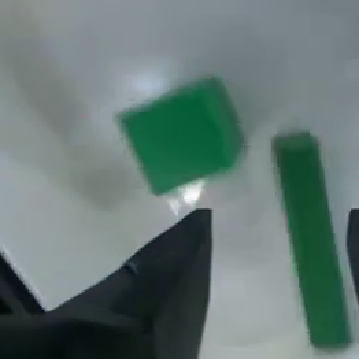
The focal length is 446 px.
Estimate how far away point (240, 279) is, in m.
0.187
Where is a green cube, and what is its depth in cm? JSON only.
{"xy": [182, 136], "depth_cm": 14.3}
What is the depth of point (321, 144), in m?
0.168
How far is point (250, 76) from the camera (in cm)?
16.5
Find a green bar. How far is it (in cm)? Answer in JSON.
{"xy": [308, 240], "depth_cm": 16.8}
